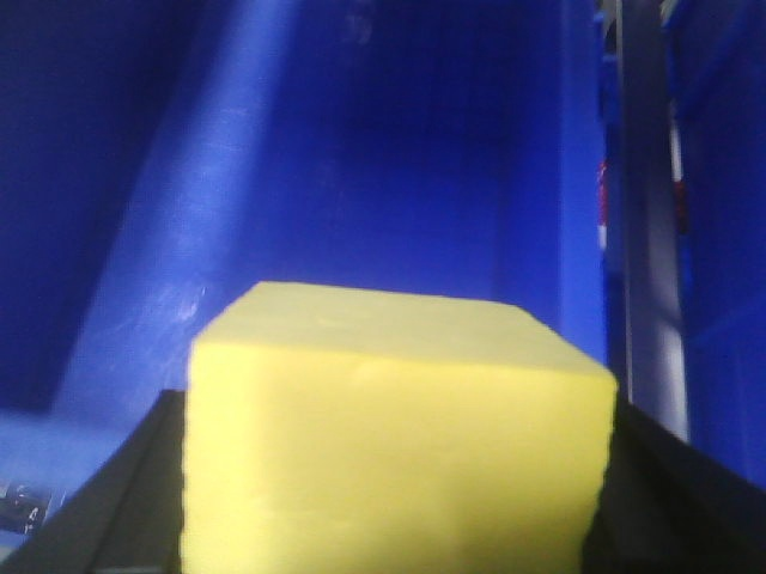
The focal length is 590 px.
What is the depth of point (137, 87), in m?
0.466
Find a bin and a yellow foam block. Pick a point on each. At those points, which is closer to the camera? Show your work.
Bin: at (359, 156), depth ≈ 47.0 cm
Yellow foam block: at (395, 443), depth ≈ 7.4 cm
Comparison: 7.4 < 47.0
Closer to the camera: yellow foam block
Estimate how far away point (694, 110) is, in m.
0.439
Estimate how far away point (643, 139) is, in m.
0.443
